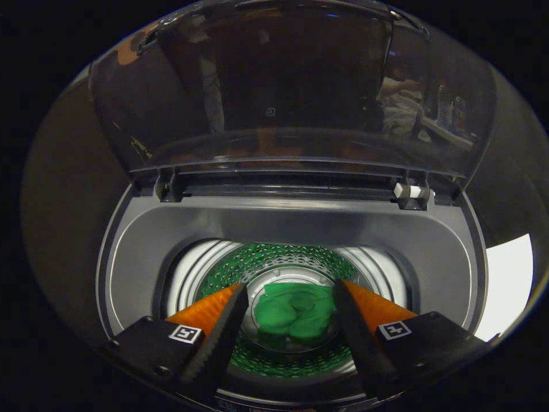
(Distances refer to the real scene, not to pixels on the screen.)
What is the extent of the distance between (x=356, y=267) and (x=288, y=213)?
10.7 centimetres

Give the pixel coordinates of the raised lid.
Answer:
(291, 91)

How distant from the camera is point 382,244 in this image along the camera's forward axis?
0.540 feet

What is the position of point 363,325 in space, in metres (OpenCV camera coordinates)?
(0.047, 0.074, 0.073)

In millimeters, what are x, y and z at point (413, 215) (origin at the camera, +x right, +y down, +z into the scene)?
(117, 8, 127)

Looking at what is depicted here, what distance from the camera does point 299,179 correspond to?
0.165 m

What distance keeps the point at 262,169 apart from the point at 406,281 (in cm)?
21.1

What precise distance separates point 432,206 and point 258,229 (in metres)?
0.167

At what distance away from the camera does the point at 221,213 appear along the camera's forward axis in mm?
161

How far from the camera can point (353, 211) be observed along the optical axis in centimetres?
13.7

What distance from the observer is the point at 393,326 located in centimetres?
5.9

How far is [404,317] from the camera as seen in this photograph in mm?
69

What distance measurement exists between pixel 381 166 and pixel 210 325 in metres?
0.178

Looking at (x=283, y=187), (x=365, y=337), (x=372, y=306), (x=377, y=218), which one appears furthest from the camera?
(x=283, y=187)

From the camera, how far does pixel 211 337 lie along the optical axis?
69 millimetres

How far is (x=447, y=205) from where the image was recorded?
5.04 inches

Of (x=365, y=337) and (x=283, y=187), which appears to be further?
(x=283, y=187)

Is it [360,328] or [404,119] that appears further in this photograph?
[404,119]

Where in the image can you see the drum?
(285,260)
